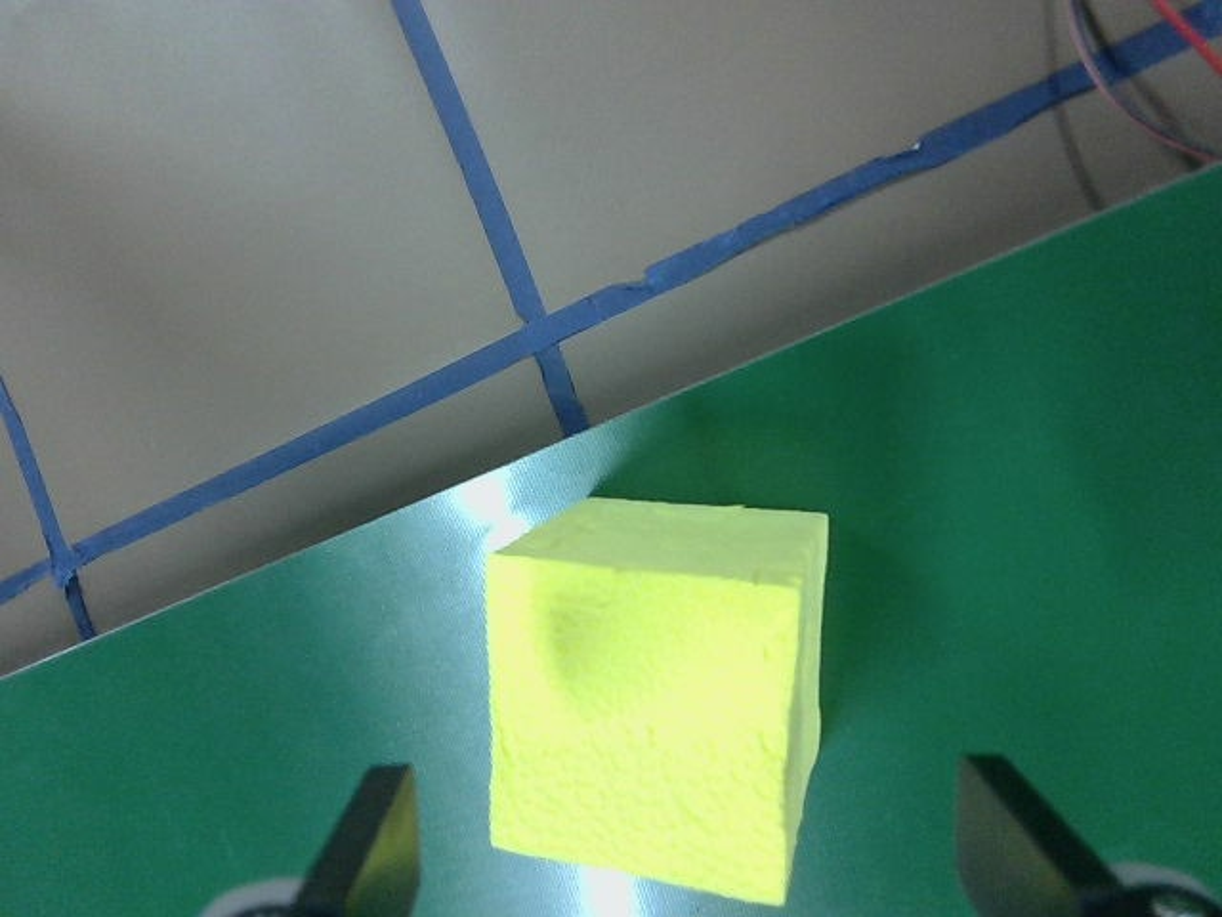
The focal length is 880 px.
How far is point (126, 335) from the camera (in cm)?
35.6
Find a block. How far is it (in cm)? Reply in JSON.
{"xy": [655, 625], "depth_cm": 16.1}
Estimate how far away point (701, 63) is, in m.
0.272
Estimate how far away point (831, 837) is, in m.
0.215
